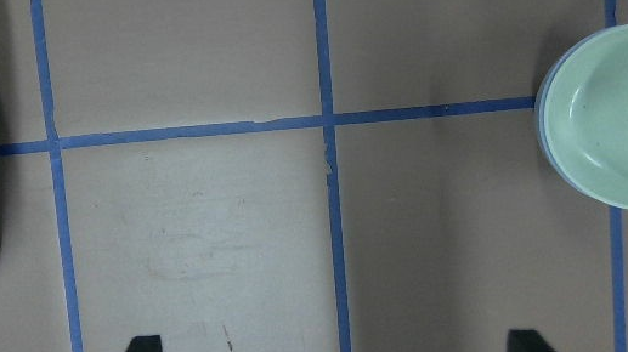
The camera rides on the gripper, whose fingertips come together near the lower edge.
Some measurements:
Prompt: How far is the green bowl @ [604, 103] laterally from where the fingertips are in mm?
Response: 247 millimetres right or so.

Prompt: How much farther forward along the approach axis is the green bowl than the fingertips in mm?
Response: 315 millimetres ahead.

